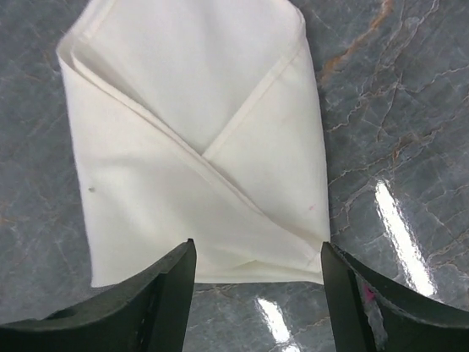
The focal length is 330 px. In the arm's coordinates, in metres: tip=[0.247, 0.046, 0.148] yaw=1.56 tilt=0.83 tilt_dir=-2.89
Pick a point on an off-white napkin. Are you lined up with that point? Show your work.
Off-white napkin: pixel (193, 97)
Spot straight below the gripper: (301, 218)
Error right in the picture ≈ -0.099 m
Error up in the picture ≈ 0.105 m
Picture right, in the arm's axes = (cos(yaw), sin(yaw)) = (cos(1.56), sin(1.56)) = (0.011, 1.000)
Picture up, in the arm's axes = (-sin(yaw), cos(yaw)) = (-1.000, 0.011)
Move = error right × picture right + error up × picture up = -0.099 × (0.011, 1.000) + 0.105 × (-1.000, 0.011) = (-0.106, -0.098) m
New position = tip + move = (0.247, 0.046) + (-0.106, -0.098) = (0.141, -0.052) m
Length of the move = √((-0.106)² + (-0.098)²) = 0.144 m
Lined up (within 0.02 m)? 0.144 ≥ 0.02, so no
